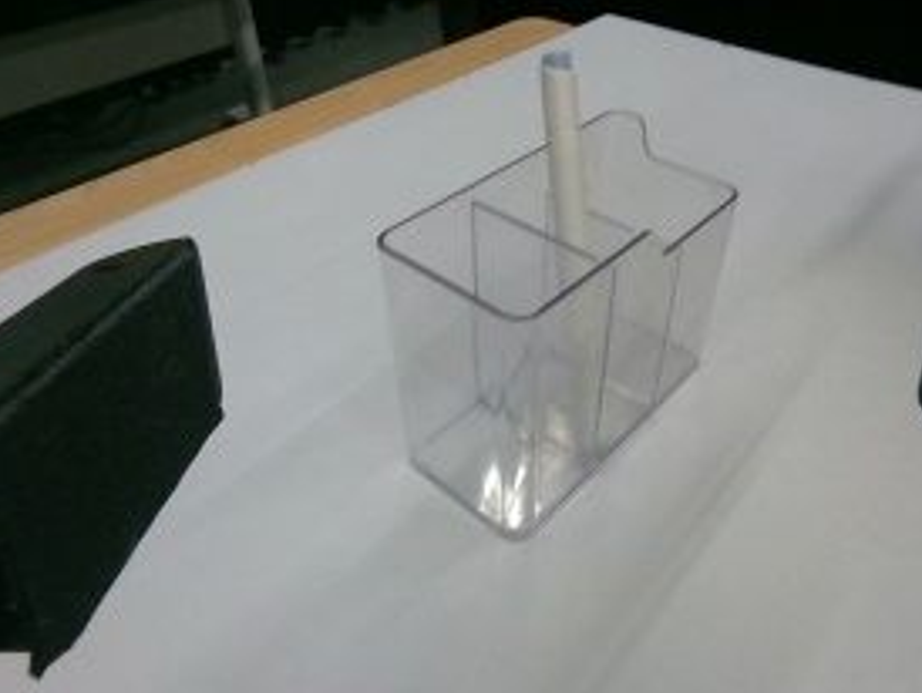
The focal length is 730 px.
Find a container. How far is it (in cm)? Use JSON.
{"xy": [560, 348], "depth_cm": 21.1}
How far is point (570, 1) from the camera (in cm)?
130.7
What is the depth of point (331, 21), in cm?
252.6
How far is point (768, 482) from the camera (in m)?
0.277
